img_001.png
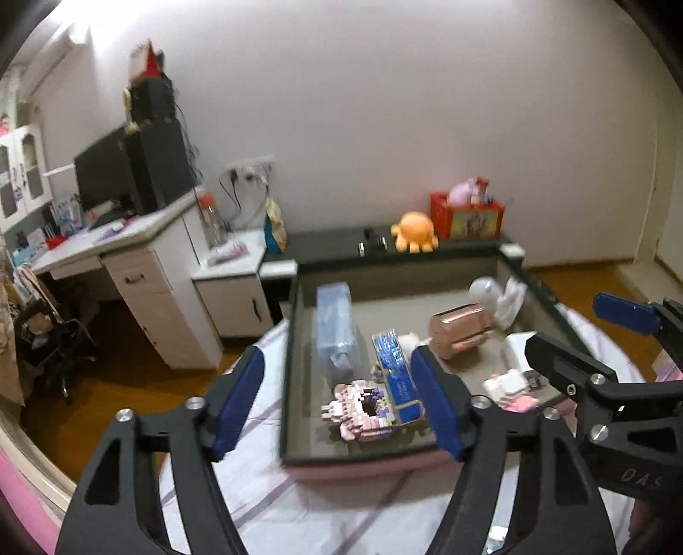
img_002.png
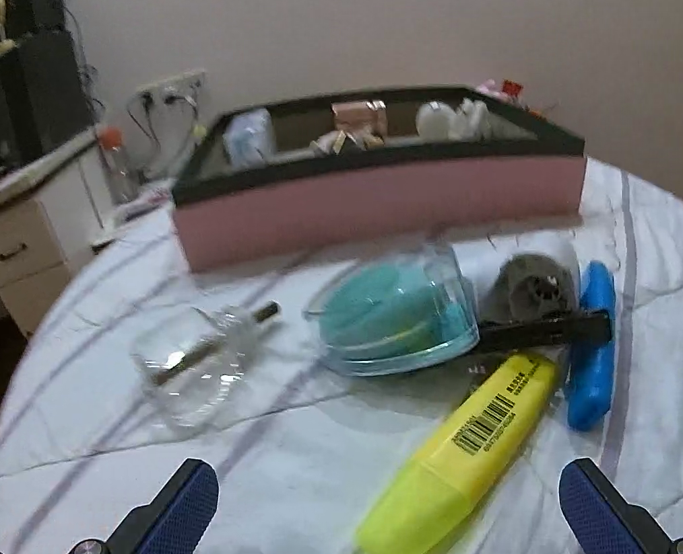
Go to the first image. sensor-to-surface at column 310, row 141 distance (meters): 1.045
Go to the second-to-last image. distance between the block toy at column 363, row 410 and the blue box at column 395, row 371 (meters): 0.040
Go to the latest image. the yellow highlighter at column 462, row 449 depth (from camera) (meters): 0.115
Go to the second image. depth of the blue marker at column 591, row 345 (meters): 0.139
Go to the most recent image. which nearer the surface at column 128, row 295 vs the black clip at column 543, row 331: black clip at column 543, row 331
